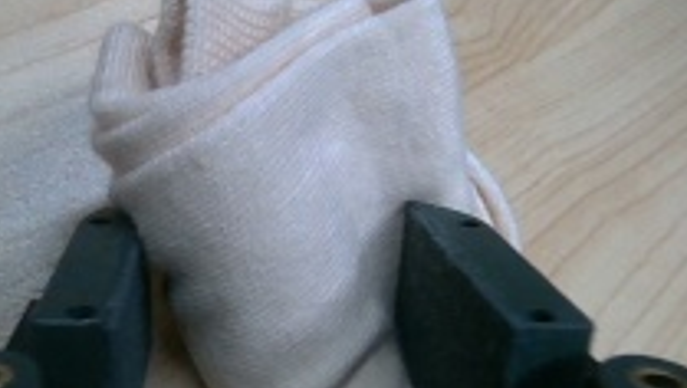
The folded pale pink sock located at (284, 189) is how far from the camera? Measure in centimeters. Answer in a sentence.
The camera is separated from the folded pale pink sock located at (284, 189) by 8.5 cm.
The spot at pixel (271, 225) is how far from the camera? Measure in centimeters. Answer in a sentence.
The camera is separated from the spot at pixel (271, 225) by 8.4 cm.
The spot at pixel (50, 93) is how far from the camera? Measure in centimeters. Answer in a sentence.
The camera is separated from the spot at pixel (50, 93) by 11.7 cm.
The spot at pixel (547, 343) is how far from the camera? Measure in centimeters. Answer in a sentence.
The camera is separated from the spot at pixel (547, 343) by 7.1 cm.
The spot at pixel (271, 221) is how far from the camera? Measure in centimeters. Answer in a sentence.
The camera is separated from the spot at pixel (271, 221) by 8.4 cm.
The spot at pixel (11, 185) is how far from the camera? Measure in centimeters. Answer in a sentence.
The camera is separated from the spot at pixel (11, 185) by 10.6 cm.
